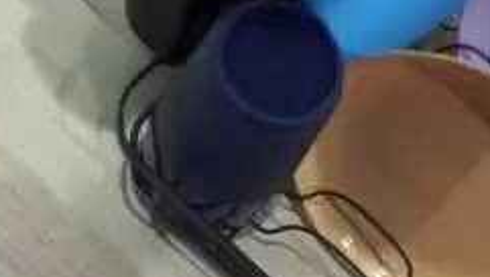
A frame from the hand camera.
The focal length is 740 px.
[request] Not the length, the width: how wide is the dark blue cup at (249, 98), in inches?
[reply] 2.3 inches
